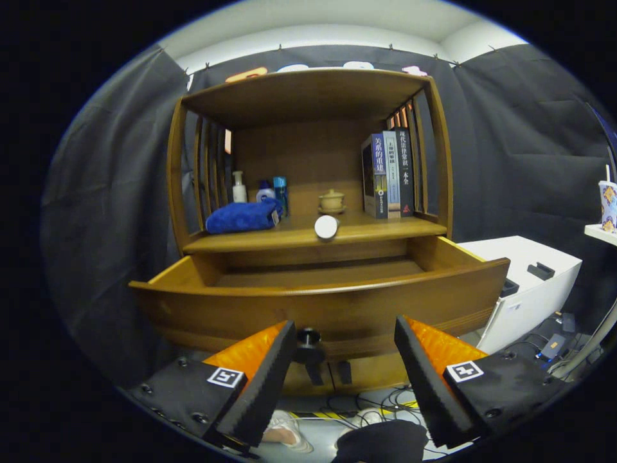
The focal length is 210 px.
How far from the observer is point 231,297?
200 mm

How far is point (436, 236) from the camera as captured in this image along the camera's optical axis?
37.7cm

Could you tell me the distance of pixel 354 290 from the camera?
18.6cm

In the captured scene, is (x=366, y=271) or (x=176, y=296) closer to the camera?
(x=176, y=296)

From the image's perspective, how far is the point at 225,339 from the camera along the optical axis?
22.3 cm

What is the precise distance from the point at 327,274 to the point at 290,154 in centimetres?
53.3

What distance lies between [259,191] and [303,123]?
347mm

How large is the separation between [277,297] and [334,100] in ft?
2.104

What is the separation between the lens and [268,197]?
65.6 centimetres

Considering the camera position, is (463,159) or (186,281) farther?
(463,159)

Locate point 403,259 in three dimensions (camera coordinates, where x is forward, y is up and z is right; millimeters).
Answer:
(513, -85, 249)

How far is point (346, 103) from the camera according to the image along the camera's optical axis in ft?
1.820

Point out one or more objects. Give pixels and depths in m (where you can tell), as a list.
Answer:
- small lidded ceramic cup [331, 200]: 0.671 m
- shoe [299, 444]

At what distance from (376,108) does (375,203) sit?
0.409 metres

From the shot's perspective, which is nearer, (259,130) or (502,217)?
(259,130)

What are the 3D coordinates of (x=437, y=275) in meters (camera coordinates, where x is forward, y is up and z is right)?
(0.179, -0.051, 0.128)

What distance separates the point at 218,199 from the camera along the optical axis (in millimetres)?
632

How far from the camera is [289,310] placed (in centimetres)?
19.8
